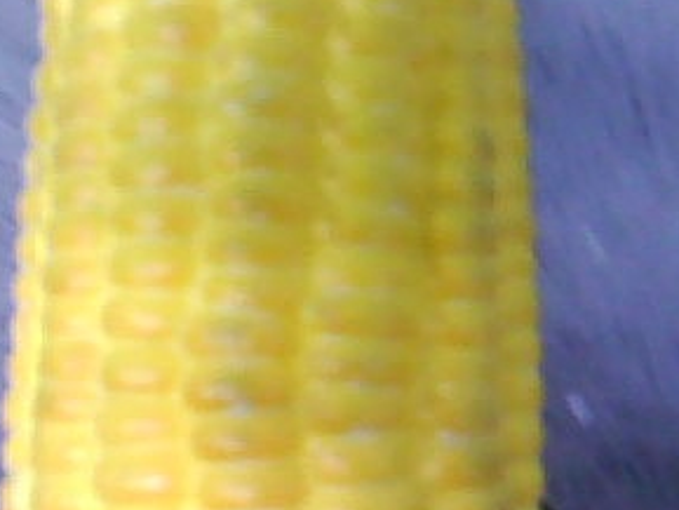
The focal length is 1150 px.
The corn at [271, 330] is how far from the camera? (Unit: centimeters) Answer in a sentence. It's about 9.3 centimeters away.
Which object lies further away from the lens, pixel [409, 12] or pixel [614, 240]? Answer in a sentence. Pixel [614, 240] is the more distant one.
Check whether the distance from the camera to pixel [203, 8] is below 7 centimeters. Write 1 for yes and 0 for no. 0
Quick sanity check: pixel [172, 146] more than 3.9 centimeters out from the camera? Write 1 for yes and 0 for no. 1
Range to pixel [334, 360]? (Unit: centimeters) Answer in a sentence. It's about 9.3 centimeters away.
